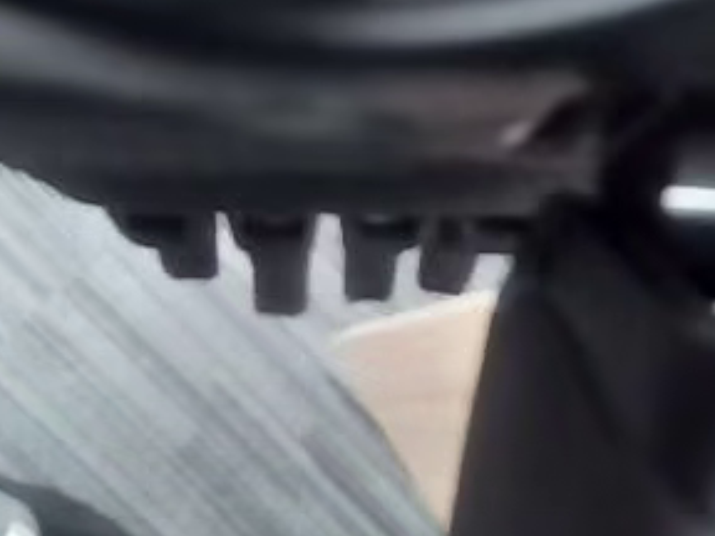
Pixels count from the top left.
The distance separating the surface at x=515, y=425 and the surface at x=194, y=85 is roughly 4.0 centimeters.
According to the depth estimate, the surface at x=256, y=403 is 61.9 centimeters from the camera.
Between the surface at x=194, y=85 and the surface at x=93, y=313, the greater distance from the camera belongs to the surface at x=93, y=313.
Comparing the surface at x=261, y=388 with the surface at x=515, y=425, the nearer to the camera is the surface at x=515, y=425.
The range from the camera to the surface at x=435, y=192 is 7.4 centimeters.
